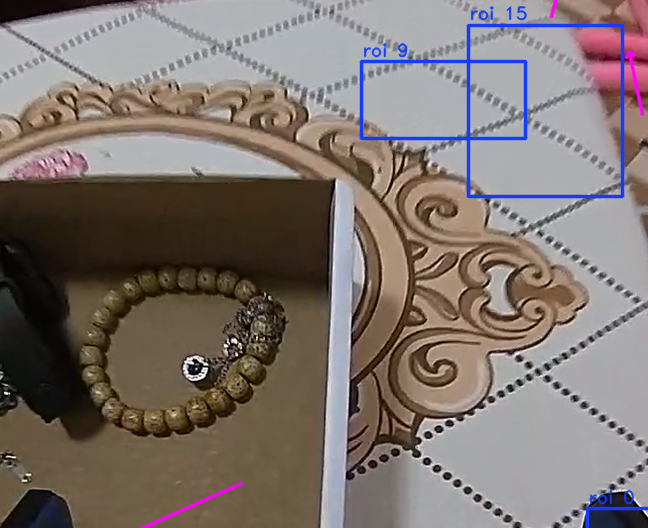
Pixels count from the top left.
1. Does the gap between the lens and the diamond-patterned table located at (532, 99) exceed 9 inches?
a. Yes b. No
a
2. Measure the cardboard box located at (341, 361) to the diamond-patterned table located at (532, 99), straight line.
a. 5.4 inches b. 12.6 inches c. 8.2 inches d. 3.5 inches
c
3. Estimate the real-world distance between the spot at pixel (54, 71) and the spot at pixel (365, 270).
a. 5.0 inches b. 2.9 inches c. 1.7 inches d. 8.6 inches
d
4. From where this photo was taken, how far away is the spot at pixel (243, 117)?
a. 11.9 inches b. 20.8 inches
a
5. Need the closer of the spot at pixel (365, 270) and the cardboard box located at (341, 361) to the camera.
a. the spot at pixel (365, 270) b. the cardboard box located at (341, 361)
b
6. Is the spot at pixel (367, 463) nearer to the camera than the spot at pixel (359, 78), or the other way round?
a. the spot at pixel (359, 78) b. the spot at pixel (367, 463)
b
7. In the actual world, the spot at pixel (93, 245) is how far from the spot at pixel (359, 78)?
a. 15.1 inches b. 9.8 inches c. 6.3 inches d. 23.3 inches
c
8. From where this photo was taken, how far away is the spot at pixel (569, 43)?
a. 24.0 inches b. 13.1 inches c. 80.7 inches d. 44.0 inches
b
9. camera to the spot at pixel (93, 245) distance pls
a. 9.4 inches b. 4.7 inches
a
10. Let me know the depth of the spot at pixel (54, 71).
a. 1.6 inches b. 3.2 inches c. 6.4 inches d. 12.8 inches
d
